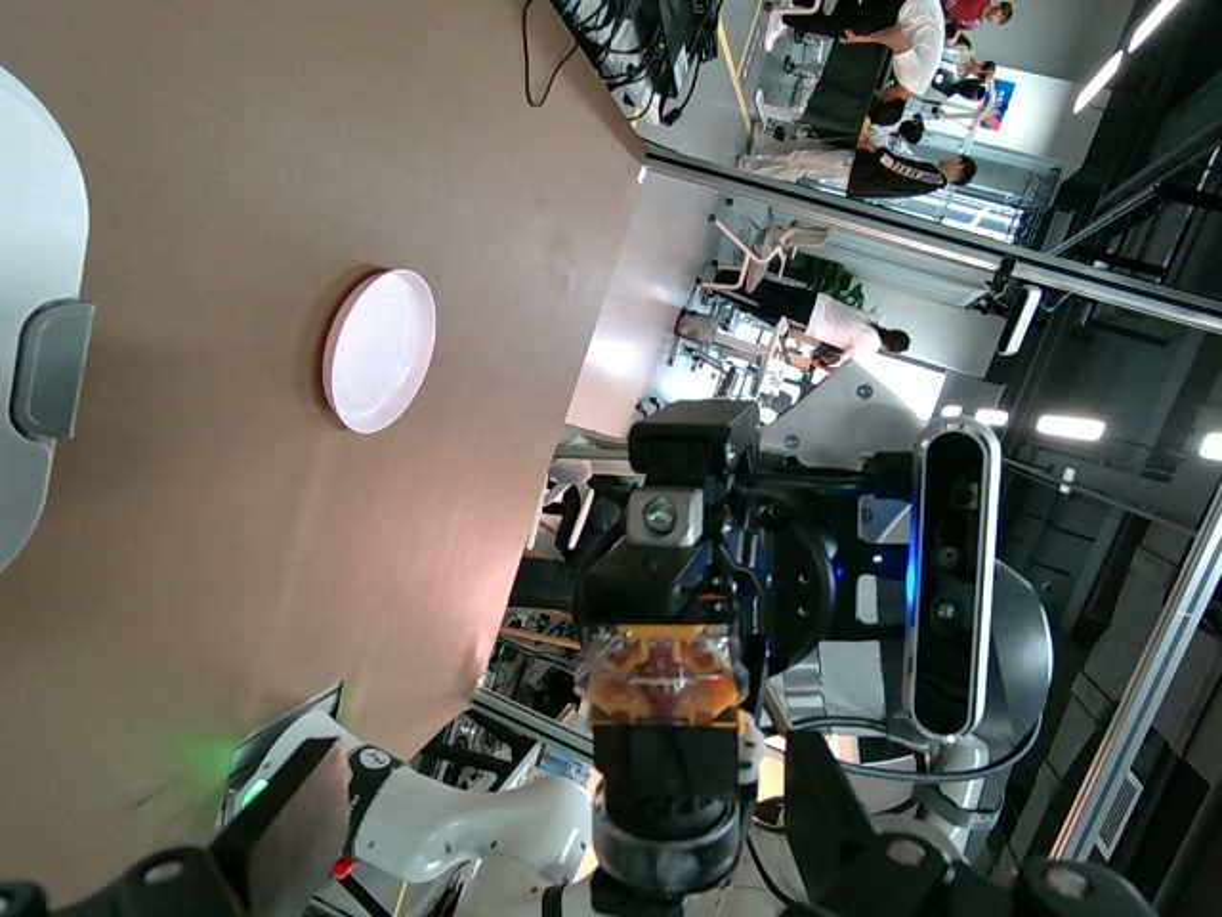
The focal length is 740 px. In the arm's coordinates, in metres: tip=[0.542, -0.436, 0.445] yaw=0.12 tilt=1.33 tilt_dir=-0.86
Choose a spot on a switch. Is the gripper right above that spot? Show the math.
Switch: pixel (659, 717)
Where the gripper would land: (570, 746)
Error right in the picture ≈ 0.011 m
Error up in the picture ≈ 0.009 m
Picture right, in the arm's axes = (cos(yaw), sin(yaw)) = (cos(0.12), sin(0.12)) = (0.993, 0.120)
Picture up, in the arm's axes = (-sin(yaw), cos(yaw)) = (-0.120, 0.993)
Move = error right · picture right + error up · picture up = 0.011 · (0.993, 0.120) + 0.009 · (-0.120, 0.993) = (0.010, 0.010) m
Target = tip + move = (0.542, -0.436) + (0.010, 0.010) = (0.552, -0.426) m
Length of the move = √(0.010² + 0.010²) = 0.014 m
Lined up (within 0.02 m)? 0.014 < 0.02, so yes
